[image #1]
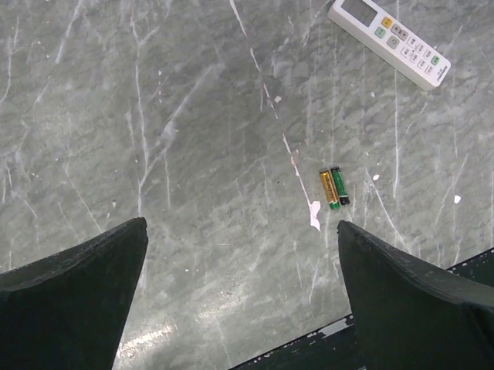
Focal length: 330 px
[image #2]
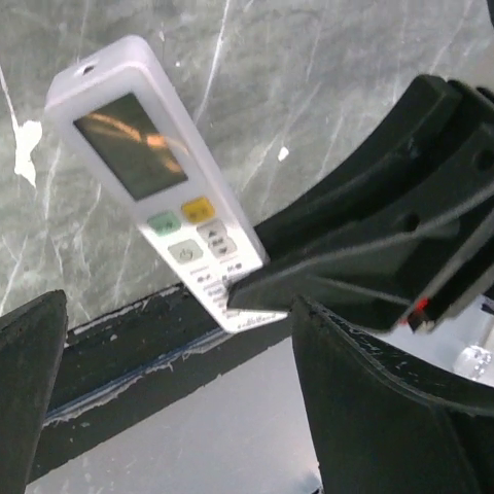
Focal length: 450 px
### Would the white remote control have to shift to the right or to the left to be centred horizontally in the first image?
Left.

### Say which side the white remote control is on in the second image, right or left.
Left.

